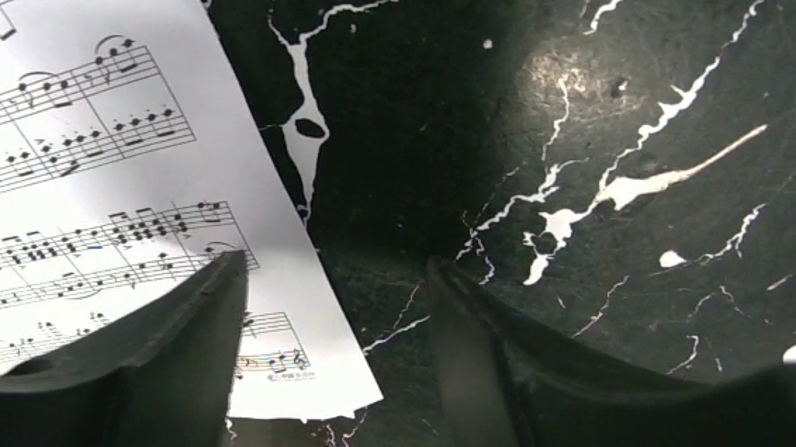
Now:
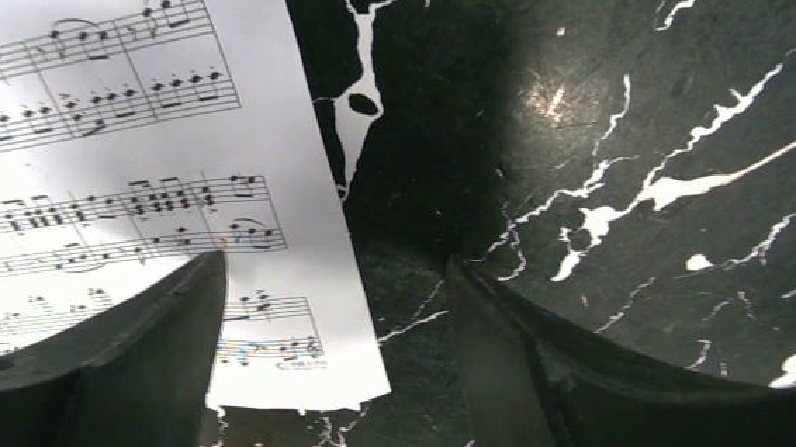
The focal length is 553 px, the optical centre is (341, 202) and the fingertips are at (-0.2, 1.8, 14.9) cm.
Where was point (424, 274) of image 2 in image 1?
[397, 285]
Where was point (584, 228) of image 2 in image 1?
[547, 231]
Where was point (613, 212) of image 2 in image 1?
[574, 215]
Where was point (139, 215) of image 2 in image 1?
[123, 244]
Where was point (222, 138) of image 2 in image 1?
[184, 169]
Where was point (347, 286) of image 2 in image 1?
[322, 301]
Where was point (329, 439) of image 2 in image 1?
[335, 445]
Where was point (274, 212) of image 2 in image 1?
[242, 235]
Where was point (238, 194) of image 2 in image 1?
[207, 220]
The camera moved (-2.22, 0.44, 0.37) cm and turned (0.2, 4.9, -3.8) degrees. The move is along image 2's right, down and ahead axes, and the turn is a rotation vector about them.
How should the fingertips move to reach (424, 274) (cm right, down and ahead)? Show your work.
Match in image 1: (397, 285)
Lens distortion: small
Without the rotation = (397, 285) rotated by (-0.2, -4.9, 3.8) degrees = (344, 289)
Shift in x = 344 − 424 = -80 px
Pixels from centre = 344 − 341 = 3 px
Depth = (focal length × move right − pixels from centre × move ahead) / shift = (553 × (-2.22) − 3 × 0.37) / (-80) = (-1227.66 − 1.11) / (-80) = -1228.77 / (-80) = 15.4 cm
Right of the camera = (x − centre x) × depth / focal length = (424 − 341) × 15.4 / 553 = 2.3 cm
Down from the camera = (y − centre y) × depth / focal length = (274 − 202) × 15.4 / 553 = 2.0 cm
From the fingertips = (right, down, depth) − fingertips = (2.3, 2.0, 15.4) − (-0.2, 1.8, 14.9) = (2.5, 0.2, 0.5) cm
Between the fingers? maybe
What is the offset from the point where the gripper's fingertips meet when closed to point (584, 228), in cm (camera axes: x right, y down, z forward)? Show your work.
Match in image 1: (547, 231)
Lens distortion: small
Without the rotation = (547, 231) rotated by (-0.2, -4.9, 3.8) degrees = (492, 244)
Shift in x = 492 − 584 = -92 px
Pixels from centre = 492 − 341 = 151 px
Depth = (focal length × move right − pixels from centre × move ahead) / shift = (553 × (-2.22) − 151 × 0.37) / (-92) = (-1227.66 − 55.87) / (-92) = -1283.53 / (-92) = 14.0 cm
Right of the camera = (x − centre x) × depth / focal length = (584 − 341) × 14.0 / 553 = 6.2 cm
Down from the camera = (y − centre y) × depth / focal length = (228 − 202) × 14.0 / 553 = 0.7 cm
From the fingertips = (right, down, depth) − fingertips = (6.2, 0.7, 14.0) − (-0.2, 1.8, 14.9) = (6.4, -1.1, -0.9) cm
Between the fingers? no
